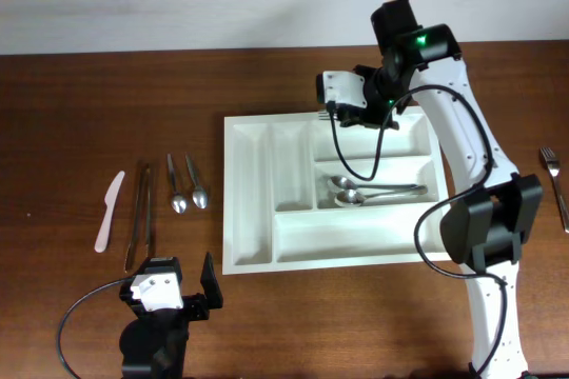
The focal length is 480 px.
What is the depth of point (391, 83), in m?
0.72
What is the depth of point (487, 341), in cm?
65.1
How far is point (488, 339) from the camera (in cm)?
64.8
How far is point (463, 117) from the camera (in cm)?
58.2
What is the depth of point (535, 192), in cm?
54.6
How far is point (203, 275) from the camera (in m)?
0.72
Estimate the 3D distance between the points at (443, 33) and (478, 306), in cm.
36.6
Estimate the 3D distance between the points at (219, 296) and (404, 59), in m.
0.44
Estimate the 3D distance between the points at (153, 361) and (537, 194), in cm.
49.1
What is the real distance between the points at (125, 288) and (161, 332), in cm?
15.3
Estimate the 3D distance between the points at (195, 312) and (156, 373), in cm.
14.2
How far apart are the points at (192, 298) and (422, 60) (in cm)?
45.8
